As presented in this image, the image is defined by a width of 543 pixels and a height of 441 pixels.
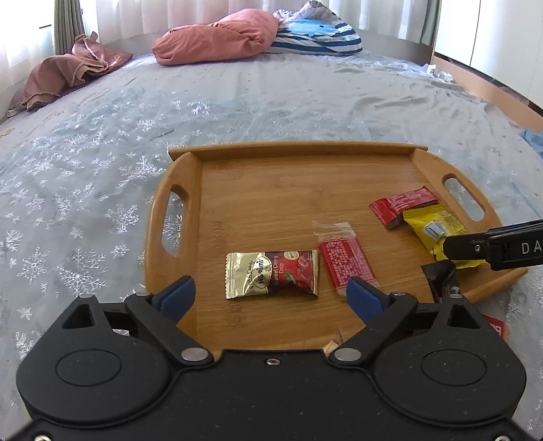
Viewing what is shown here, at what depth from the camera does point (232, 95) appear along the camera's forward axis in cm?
51.3

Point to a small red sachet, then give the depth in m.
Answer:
(344,259), 0.203 m

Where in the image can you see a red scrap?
(498, 328)

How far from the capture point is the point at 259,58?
0.866m

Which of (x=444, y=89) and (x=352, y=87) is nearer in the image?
(x=352, y=87)

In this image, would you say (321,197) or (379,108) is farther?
(379,108)

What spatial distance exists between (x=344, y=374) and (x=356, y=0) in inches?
68.88

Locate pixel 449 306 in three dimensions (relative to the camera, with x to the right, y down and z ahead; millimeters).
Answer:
(66, 33, 77)

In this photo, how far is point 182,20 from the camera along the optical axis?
109.5 centimetres

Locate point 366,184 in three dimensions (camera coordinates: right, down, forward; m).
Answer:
(0.110, -0.042, 0.288)

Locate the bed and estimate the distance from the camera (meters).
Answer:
[100, 170], 0.295 meters

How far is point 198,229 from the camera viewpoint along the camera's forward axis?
0.758 feet

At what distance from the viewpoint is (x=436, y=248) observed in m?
0.208

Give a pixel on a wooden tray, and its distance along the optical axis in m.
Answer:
(302, 153), 0.322 m

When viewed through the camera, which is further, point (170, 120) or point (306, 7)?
point (306, 7)

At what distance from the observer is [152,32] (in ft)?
3.628

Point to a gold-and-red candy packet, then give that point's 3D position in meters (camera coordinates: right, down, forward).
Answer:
(273, 274), at (0.001, 0.039, 0.187)

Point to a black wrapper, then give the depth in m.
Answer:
(442, 279), 0.155 m

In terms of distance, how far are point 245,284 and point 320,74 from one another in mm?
735

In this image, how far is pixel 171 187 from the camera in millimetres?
234

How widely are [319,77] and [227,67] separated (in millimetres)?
307

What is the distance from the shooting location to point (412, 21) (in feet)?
3.686

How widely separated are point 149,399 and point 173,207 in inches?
8.81
